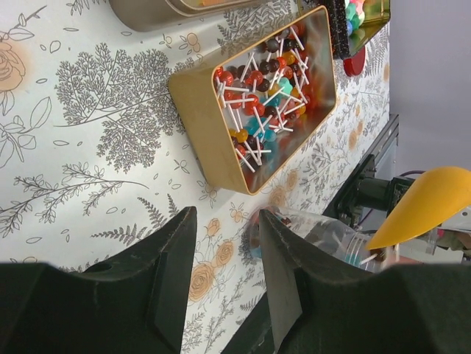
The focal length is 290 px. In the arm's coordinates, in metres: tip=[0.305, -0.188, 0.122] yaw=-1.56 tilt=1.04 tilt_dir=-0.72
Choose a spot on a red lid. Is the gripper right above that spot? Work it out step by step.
Red lid: at (354, 66)
Where the gripper would land: (124, 186)
Error right in the image ≈ 0.396 m
Error up in the image ≈ 0.144 m
Image right, in the arm's axes = (cos(yaw), sin(yaw)) = (cos(-1.56), sin(-1.56)) = (0.011, -1.000)
Image up, in the arm's axes = (-sin(yaw), cos(yaw)) = (1.000, 0.011)
Move = error right × image right + error up × image up = 0.396 × (0.011, -1.000) + 0.144 × (1.000, 0.011) = (0.148, -0.394) m
New position = tip + move = (0.305, -0.188) + (0.148, -0.394) = (0.453, -0.582) m
Distance to move = √(0.148² + (-0.394)²) = 0.421 m
Lined up (within 0.02 m)? 0.421 ≥ 0.02, so no
